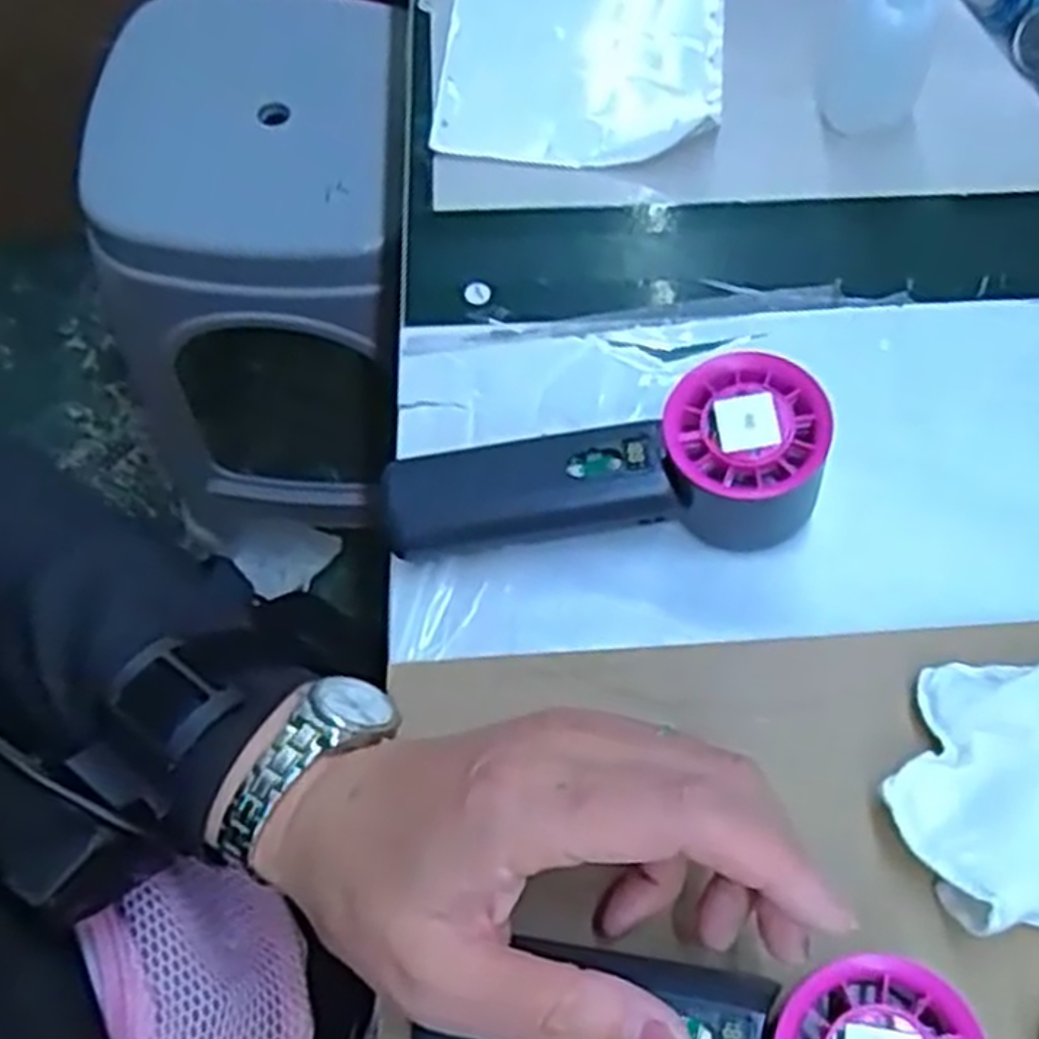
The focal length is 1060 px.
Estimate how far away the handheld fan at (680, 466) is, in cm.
37.8
